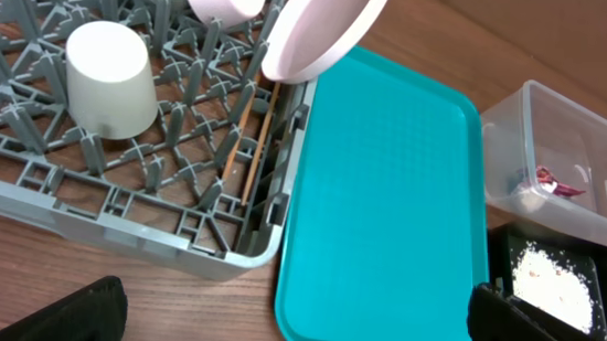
Judging from the image, how far is the surface at <67, 301> from the surface at <159, 243>?
Roughly 20 cm.
Check whether the surface at <371, 255> lies at a greater depth than the surface at <67, 301>. (Y/N)
Y.
The surface at <371, 255> to the surface at <421, 34>, how far?
Roughly 41 cm.
the camera and the surface at <273, 91> less than 110 cm apart? (Y/N)
Y.
